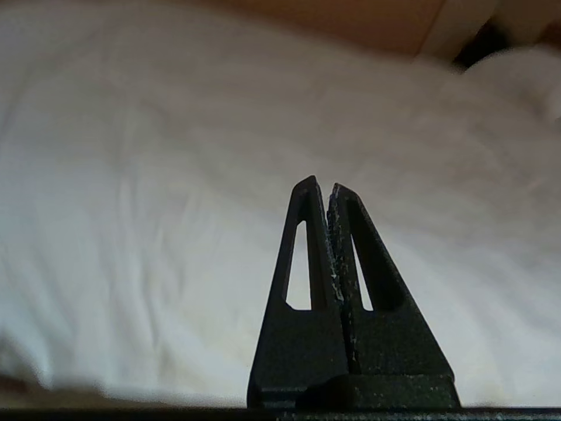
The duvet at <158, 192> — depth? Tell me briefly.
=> From where the picture was taken, the duvet at <158, 192> is about 525 millimetres away.
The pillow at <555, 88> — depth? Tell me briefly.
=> From where the picture was taken, the pillow at <555, 88> is about 1391 millimetres away.
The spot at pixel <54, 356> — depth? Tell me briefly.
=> From where the picture was taken, the spot at pixel <54, 356> is about 494 millimetres away.
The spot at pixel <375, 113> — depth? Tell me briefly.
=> From where the picture was taken, the spot at pixel <375, 113> is about 1021 millimetres away.
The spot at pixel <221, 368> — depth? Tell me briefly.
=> From where the picture was taken, the spot at pixel <221, 368> is about 518 millimetres away.
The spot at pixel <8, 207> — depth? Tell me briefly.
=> From where the picture was taken, the spot at pixel <8, 207> is about 469 millimetres away.
